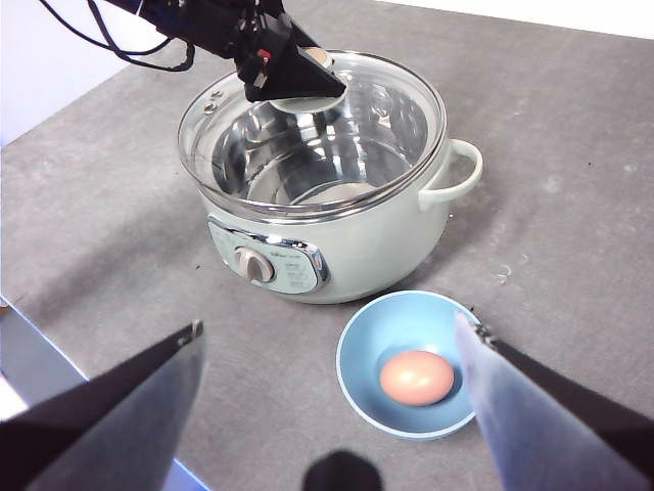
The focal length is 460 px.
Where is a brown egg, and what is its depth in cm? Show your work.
Position in the image: (416, 375)
Opposite edges: (379, 377), (454, 377)
Apparent span = 454 - 379 = 75 px
Actual span ≈ 5.9 cm
Distance from the camera = focal length · actual span / apparent span = 460 · 5.9 / 75 = 36.2 cm
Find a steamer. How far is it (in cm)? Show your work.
Position in the image: (368, 247)
Opposite edges: (208, 220), (447, 127)
Apparent span = √((447 - 208)² + (220 - 127)²) = 256 px
Actual span ≈ 22.0 cm
Distance from the camera = focal length · actual span / apparent span = 460 · 22.0 / 256 = 39.5 cm
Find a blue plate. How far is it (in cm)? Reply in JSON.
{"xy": [353, 380], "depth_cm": 36.9}
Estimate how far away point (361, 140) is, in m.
0.51
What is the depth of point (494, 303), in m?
0.43
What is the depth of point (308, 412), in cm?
39.4
